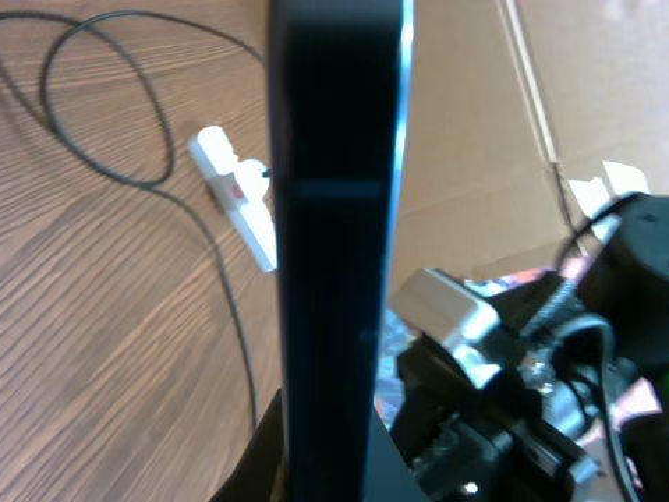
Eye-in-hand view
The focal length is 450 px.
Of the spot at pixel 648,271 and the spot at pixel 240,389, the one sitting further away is the spot at pixel 240,389.
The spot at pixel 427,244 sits 101.5 cm from the camera.
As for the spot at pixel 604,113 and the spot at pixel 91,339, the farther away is the spot at pixel 604,113.
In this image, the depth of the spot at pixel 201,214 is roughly 54.5 cm.
